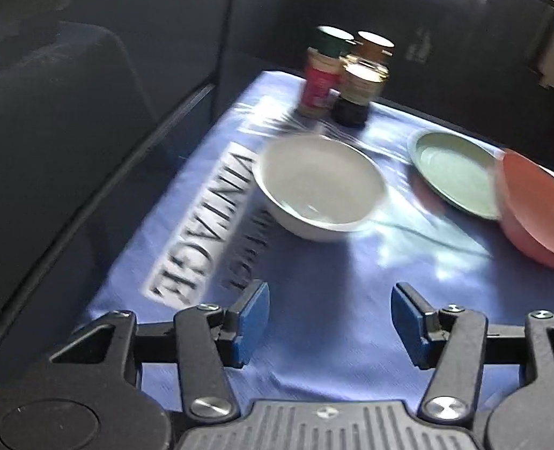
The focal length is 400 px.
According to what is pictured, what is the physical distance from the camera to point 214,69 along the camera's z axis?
680 millimetres

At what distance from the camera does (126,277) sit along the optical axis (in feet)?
0.809

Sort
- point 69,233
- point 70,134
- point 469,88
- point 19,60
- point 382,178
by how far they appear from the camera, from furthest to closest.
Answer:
point 469,88 → point 69,233 → point 70,134 → point 382,178 → point 19,60

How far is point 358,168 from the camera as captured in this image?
1.082 feet

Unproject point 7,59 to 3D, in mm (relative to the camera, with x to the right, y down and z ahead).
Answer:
(-198, -111, 223)

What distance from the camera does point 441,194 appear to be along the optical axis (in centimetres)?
37.0

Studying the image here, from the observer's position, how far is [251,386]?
0.215m

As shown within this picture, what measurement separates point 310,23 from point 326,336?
4.444 ft

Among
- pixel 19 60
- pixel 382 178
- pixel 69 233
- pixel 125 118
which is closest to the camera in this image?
pixel 19 60

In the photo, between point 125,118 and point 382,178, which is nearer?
point 382,178

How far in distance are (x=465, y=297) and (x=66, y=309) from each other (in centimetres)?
42.4

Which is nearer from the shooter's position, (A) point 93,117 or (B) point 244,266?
(B) point 244,266

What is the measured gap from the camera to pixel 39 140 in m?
0.300

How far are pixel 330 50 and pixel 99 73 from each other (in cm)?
23.6

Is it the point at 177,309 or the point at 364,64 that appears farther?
the point at 364,64

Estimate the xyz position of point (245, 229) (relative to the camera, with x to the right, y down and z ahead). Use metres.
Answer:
(-0.024, 0.004, 0.302)

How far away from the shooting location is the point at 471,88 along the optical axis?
1.340 m

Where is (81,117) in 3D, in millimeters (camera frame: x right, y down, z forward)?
(-195, -101, 353)

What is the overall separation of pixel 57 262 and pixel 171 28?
1.018 feet

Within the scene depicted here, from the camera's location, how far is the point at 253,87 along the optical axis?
458 mm

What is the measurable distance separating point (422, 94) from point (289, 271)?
137.8 centimetres

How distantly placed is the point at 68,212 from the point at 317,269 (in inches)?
10.71

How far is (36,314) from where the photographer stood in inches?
14.23
